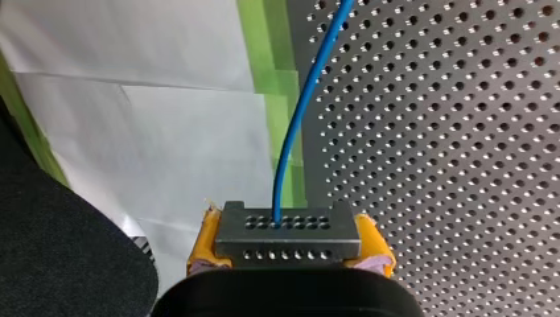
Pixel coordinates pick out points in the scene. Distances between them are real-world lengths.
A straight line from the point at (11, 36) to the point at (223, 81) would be 316 millimetres long.
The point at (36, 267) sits 572 millimetres from the camera.
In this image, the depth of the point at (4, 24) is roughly 520 millimetres.
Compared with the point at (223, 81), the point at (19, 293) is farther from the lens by 99 millimetres.
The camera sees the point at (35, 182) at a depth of 634 millimetres.
